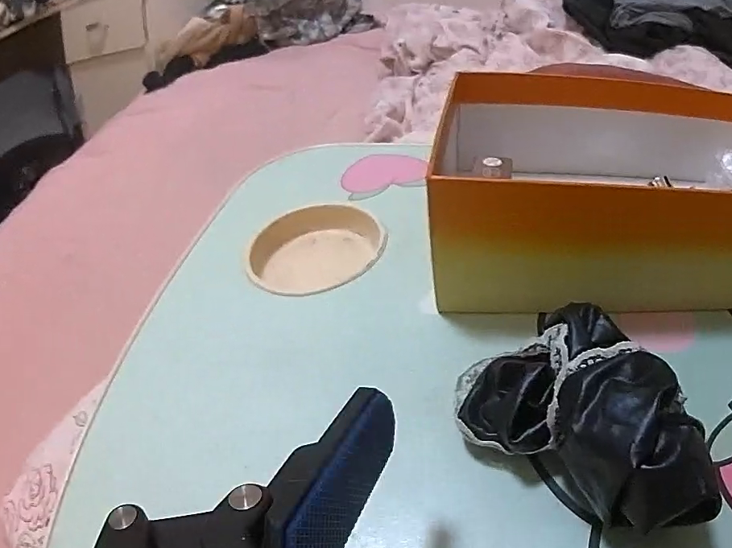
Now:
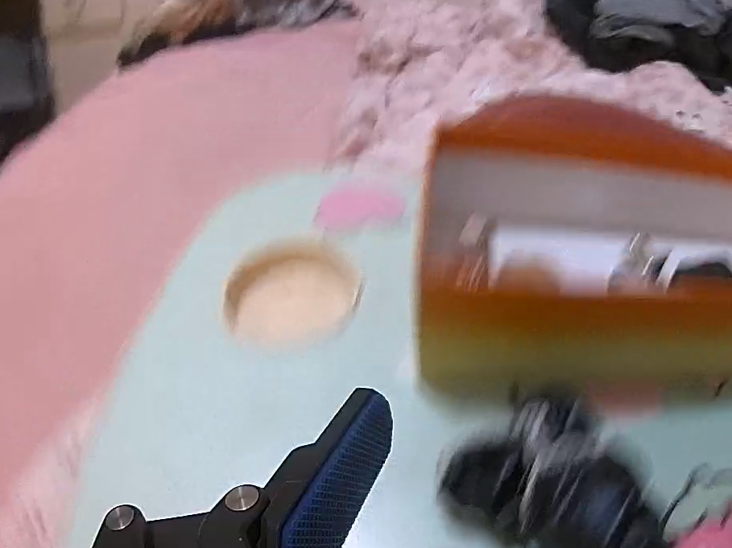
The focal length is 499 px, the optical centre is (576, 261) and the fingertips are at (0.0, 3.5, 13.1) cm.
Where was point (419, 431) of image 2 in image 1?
[439, 361]
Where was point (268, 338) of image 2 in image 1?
[292, 289]
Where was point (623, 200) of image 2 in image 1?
[646, 145]
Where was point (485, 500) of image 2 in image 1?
[504, 431]
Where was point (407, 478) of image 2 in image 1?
[425, 412]
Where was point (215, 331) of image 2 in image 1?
[239, 283]
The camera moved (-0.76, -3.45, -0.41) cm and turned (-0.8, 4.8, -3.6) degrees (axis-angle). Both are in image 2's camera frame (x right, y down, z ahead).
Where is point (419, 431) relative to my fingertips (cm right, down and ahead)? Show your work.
In image 1: (439, 361)
Lens distortion: too large to triangulate
Depth: about 18.3 cm
Right of the camera: about -6.2 cm
Down from the camera: about 6.8 cm
From the fingertips = (right, down, depth) - fingertips = (-6.2, 6.8, 18.3) - (0.0, 3.5, 13.1) = (-6.2, 3.3, 5.2) cm
Would closing now pinch that exact spot? no
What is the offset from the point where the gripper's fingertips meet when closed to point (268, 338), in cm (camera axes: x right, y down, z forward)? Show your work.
In image 1: (292, 289)
Lens distortion: too large to triangulate
Depth: about 20.0 cm
Right of the camera: about -14.5 cm
Down from the camera: about 3.6 cm
From the fingertips = (right, down, depth) - fingertips = (-14.5, 3.6, 20.0) - (0.0, 3.5, 13.1) = (-14.5, 0.1, 6.9) cm
Would closing now pinch that exact spot? no
